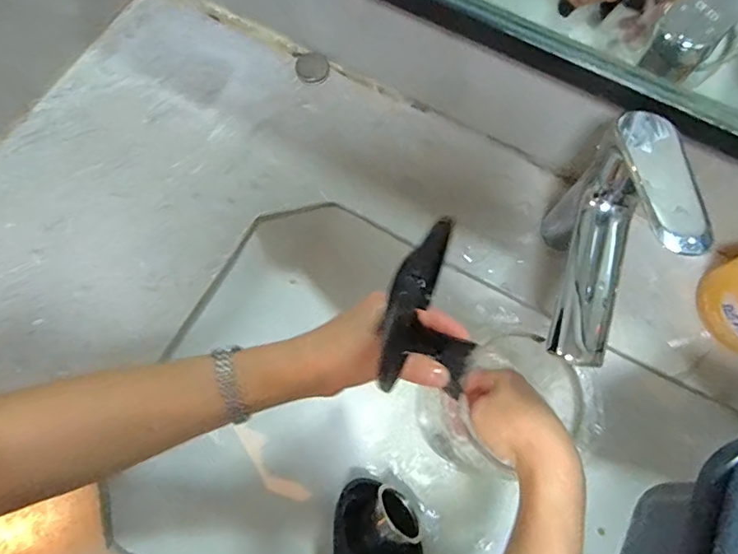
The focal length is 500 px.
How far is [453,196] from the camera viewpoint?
1.560 ft

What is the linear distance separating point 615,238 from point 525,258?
0.124 meters

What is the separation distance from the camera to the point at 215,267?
468 millimetres

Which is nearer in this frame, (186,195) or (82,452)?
(82,452)

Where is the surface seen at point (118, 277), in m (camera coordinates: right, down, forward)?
(-0.224, -0.001, 0.469)

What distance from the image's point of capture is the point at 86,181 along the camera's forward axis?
1.656 feet

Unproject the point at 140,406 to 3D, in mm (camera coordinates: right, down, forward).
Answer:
(-146, 82, 338)

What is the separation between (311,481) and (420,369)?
259 millimetres

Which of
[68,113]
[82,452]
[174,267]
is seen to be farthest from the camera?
[68,113]

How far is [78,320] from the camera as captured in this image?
45.9 centimetres

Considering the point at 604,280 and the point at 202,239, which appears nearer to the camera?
the point at 604,280

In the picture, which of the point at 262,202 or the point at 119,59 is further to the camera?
the point at 119,59

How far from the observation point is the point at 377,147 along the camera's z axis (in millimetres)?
490

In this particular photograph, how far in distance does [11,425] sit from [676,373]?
49.4cm

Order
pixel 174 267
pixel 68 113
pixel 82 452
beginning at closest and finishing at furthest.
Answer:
pixel 82 452
pixel 174 267
pixel 68 113

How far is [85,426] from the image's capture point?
0.324m

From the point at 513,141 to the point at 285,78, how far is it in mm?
246

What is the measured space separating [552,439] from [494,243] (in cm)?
19.5

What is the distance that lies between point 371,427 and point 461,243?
238mm

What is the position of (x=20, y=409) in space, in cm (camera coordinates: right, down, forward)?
(-20.4, 7.7, 31.5)

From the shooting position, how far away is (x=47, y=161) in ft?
1.667

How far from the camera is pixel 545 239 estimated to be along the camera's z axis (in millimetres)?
455

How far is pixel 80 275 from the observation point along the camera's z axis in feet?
1.556
